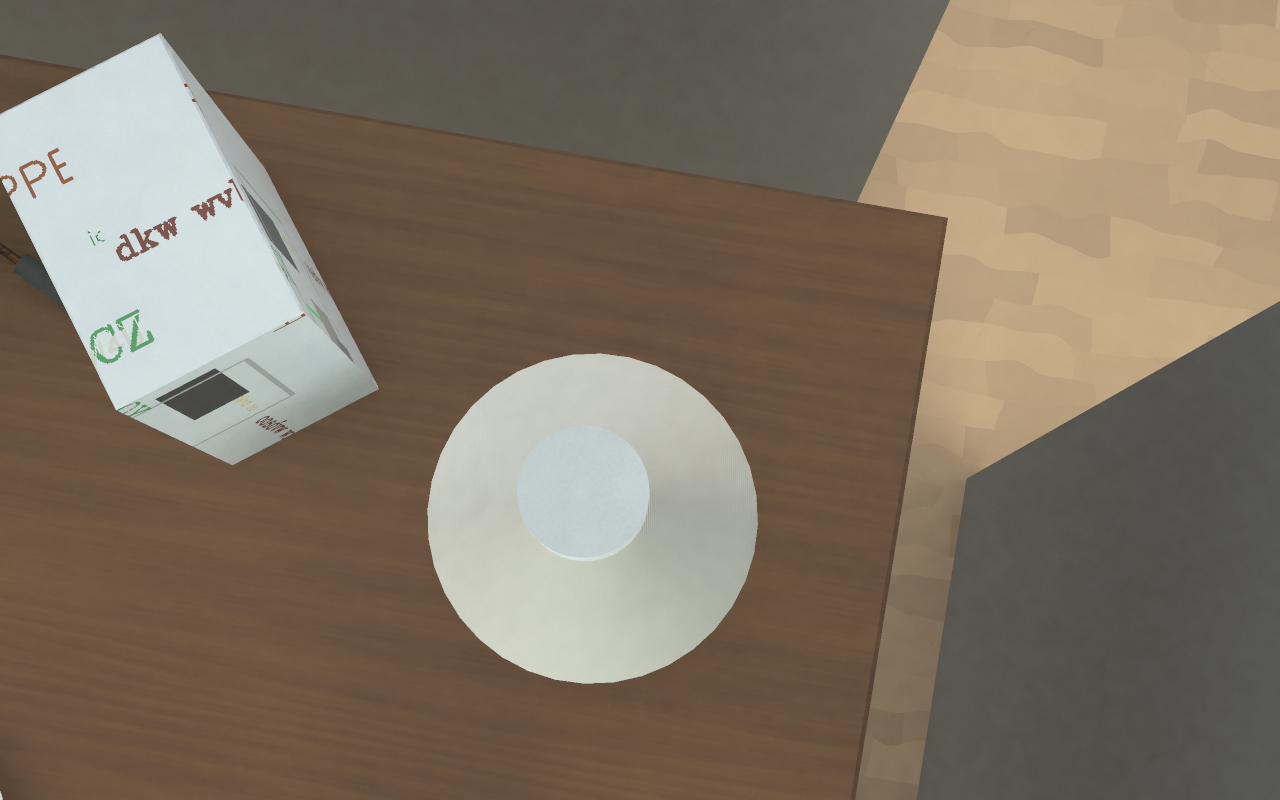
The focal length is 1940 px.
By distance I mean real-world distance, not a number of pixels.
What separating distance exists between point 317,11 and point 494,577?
81.8 centimetres

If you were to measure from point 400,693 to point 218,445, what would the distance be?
0.391 ft

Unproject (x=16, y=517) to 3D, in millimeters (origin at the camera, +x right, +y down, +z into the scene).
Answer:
(-241, 45, 750)

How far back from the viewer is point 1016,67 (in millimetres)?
1724

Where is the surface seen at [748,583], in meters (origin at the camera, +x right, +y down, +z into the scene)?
(0.042, 0.071, 0.746)

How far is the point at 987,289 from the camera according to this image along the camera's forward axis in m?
1.70

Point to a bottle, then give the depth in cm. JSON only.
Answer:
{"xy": [592, 518], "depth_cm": 43.8}

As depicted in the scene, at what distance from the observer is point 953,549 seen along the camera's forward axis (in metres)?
1.67

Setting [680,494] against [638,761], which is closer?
[680,494]

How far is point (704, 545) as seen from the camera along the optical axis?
49.0 cm

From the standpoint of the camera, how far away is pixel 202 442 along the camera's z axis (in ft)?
2.26

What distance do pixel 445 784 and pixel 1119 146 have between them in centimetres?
115.8

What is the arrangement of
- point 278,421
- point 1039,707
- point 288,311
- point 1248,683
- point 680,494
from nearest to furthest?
1. point 680,494
2. point 288,311
3. point 278,421
4. point 1248,683
5. point 1039,707

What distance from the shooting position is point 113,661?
74.3cm

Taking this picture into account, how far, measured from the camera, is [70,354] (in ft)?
2.49

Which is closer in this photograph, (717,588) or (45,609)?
(717,588)

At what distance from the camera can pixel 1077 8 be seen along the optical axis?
68.15 inches

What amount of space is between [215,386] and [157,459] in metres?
0.14
